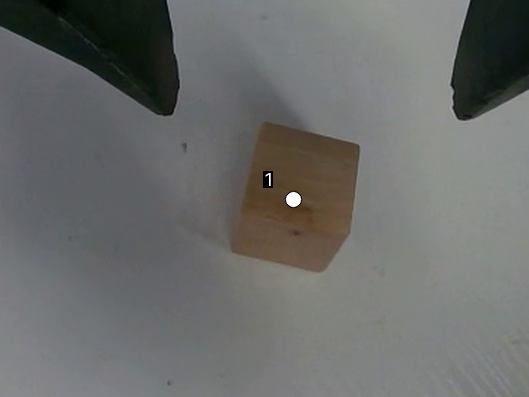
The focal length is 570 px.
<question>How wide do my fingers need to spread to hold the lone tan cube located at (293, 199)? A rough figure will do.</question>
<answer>0.03 m</answer>
